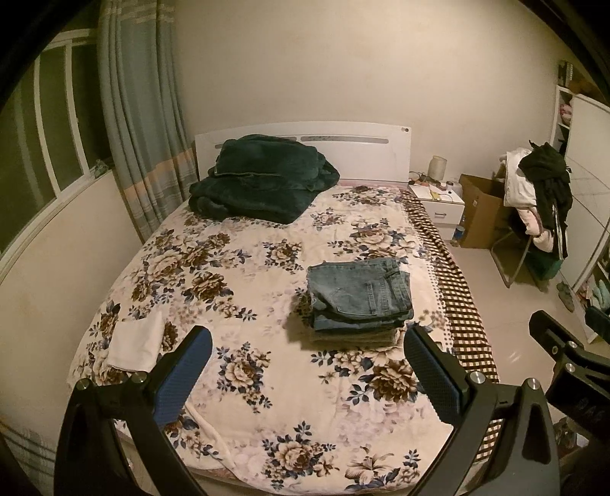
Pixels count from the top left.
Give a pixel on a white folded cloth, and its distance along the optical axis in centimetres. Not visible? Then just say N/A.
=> 135,343, 67.0 cm
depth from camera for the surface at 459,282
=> around 90.5 cm
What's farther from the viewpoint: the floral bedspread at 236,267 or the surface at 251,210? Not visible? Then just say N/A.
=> the surface at 251,210
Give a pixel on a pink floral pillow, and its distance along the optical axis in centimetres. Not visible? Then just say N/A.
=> N/A
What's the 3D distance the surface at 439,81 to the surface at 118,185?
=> around 251.9 cm
